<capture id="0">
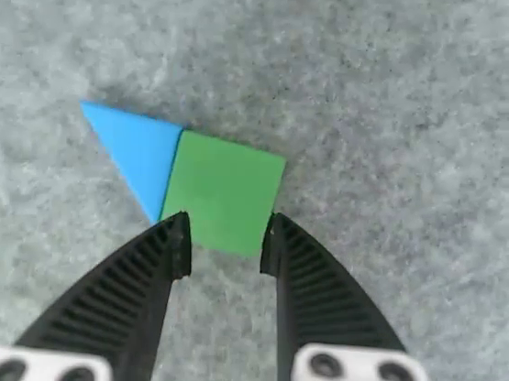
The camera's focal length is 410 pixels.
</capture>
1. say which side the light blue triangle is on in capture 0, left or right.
Left
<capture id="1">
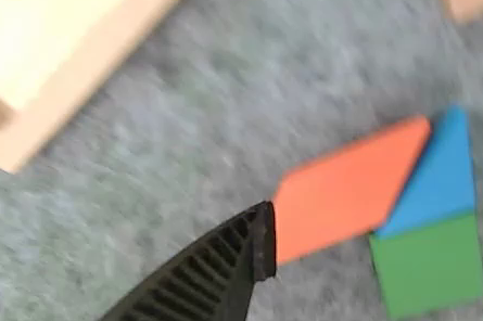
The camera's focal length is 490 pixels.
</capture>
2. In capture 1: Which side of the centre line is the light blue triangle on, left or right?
Right
